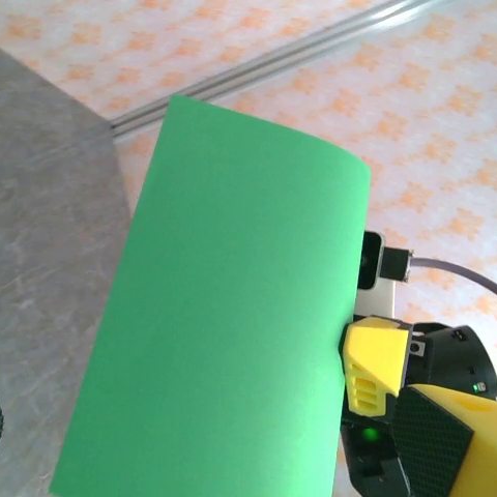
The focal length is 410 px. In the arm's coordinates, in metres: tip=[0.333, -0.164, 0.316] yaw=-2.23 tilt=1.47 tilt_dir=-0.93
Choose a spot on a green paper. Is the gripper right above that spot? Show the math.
Green paper: pixel (176, 368)
Spot straight below the gripper: left of the image
Offset right in the image: about 0.055 m
Offset up in the image: about 0.048 m
Image right, in the arm's axes = (cos(yaw), sin(yaw)) = (cos(-2.23), sin(-2.23)) = (-0.612, -0.790)
Image up, in the arm's axes = (-sin(yaw), cos(yaw)) = (0.790, -0.612)
Move = offset right * image right + offset up * image up = 0.055 * (-0.612, -0.790) + 0.048 * (0.790, -0.612) = (0.004, -0.073) m
Target = tip + move = (0.333, -0.164) + (0.004, -0.073) = (0.337, -0.237) m
Length of the move = sqrt(0.004^2 + (-0.073)^2) = 0.073 m
Lined up (within 0.02 m)? 0.073 >= 0.02, so no
